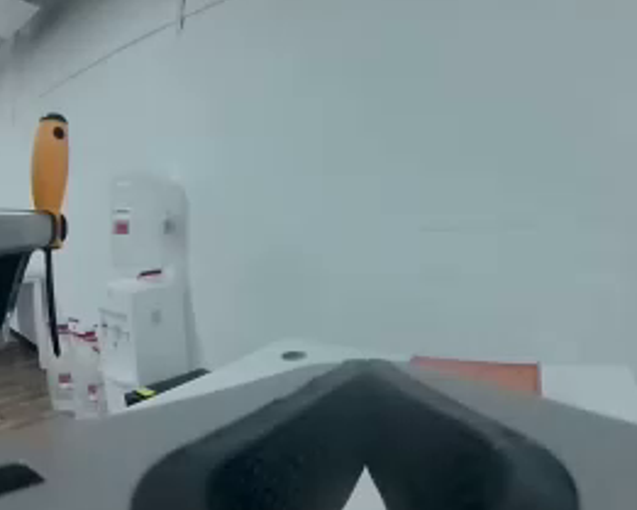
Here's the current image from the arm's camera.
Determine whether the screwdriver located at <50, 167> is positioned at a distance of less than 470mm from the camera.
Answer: yes
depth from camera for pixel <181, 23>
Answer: approx. 1610mm
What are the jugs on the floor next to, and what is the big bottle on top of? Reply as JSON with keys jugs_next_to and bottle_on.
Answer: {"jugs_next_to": "white water dispenser", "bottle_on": "white water dispenser"}
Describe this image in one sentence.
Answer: A wrist or gripper camera view over a dark gripper part shows a plain pale wall, a white water dispenser with jugs beside it, an orange-handled screwdriver at the left and a flat reddish-orange object on a white surface.
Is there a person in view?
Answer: No, nobody is visible.
